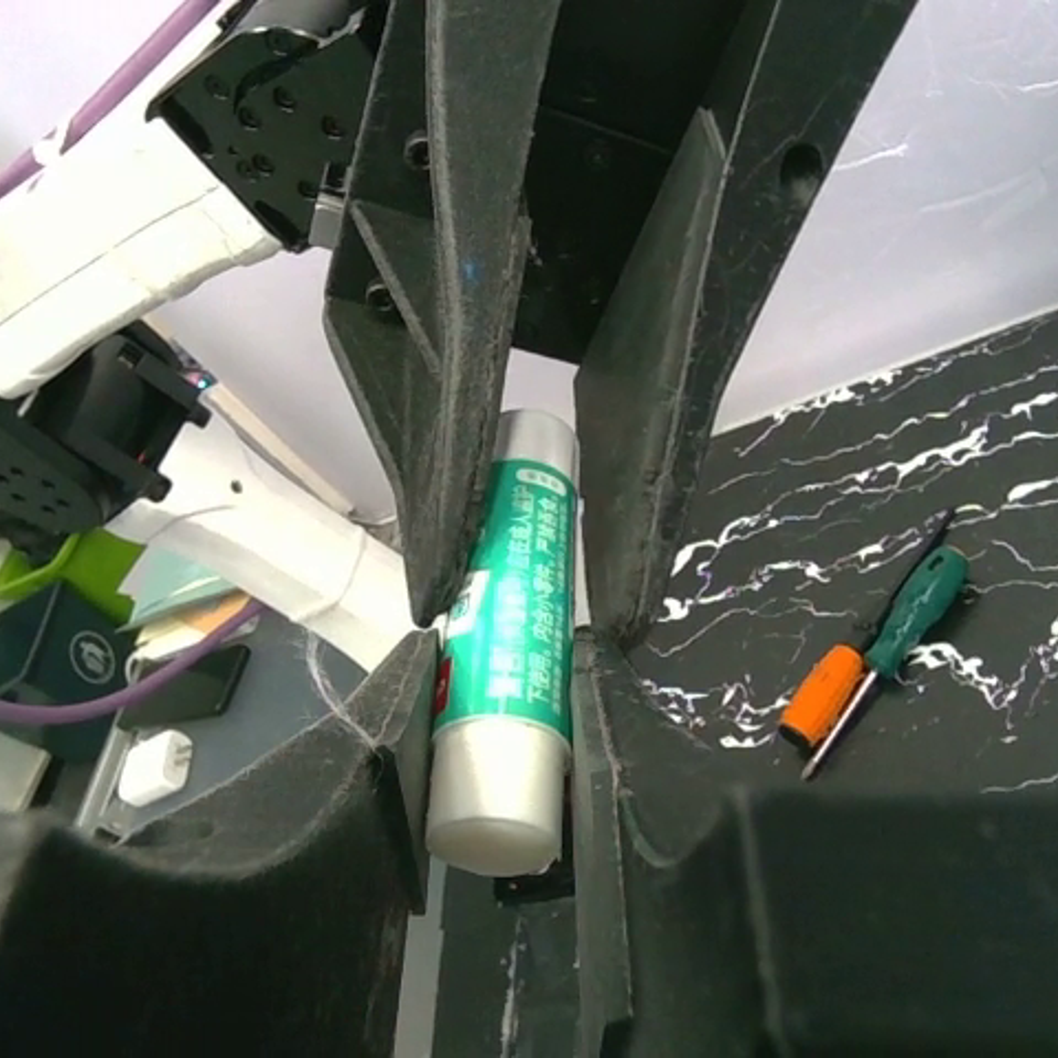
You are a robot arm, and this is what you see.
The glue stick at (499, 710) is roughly 0.017 m across.
